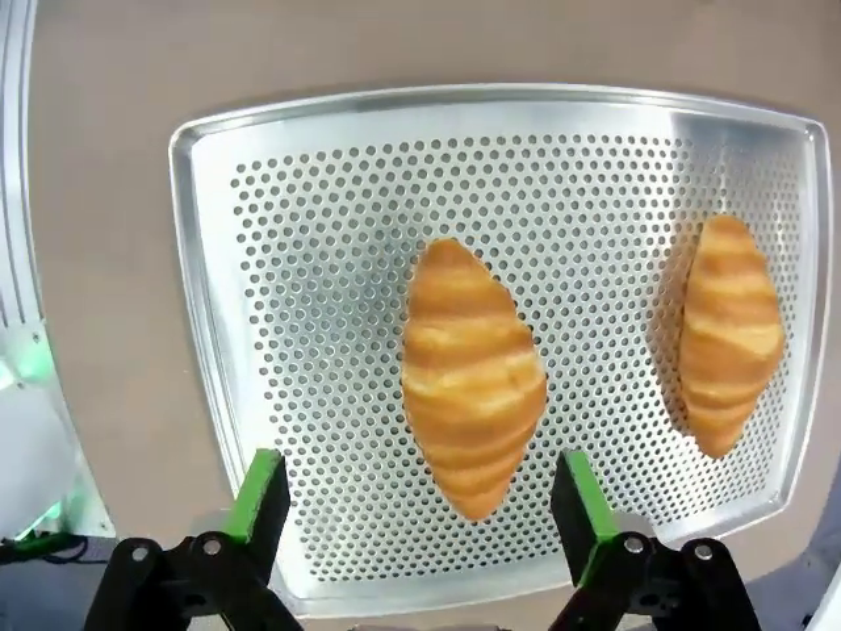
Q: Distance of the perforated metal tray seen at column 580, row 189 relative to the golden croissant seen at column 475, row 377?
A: ~115 mm
